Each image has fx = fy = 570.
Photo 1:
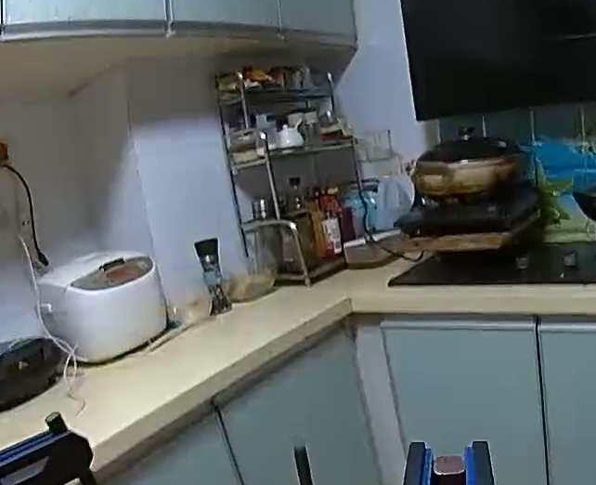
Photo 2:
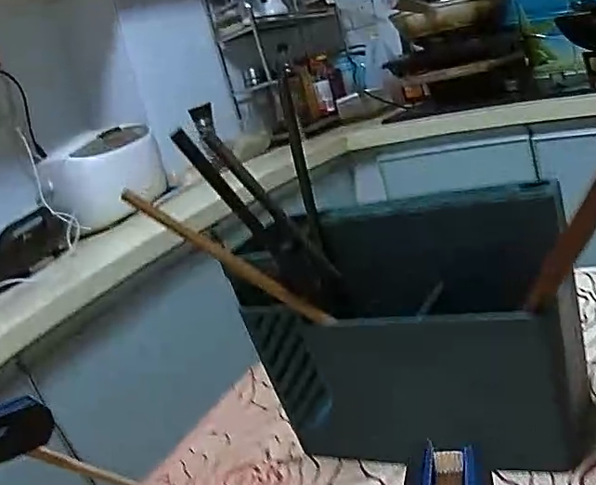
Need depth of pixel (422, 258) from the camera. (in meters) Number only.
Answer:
0.34
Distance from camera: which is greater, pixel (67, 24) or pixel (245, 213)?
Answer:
pixel (67, 24)
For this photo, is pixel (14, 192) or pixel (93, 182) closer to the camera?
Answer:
pixel (93, 182)
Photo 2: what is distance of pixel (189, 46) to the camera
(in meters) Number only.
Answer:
1.49
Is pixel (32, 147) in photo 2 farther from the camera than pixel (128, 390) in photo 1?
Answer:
yes
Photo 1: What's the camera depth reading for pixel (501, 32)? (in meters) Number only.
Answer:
1.37
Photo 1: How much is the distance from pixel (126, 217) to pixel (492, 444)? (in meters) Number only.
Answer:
1.04
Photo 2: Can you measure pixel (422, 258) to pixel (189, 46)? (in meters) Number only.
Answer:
1.34
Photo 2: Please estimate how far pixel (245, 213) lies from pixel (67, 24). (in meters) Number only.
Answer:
1.41
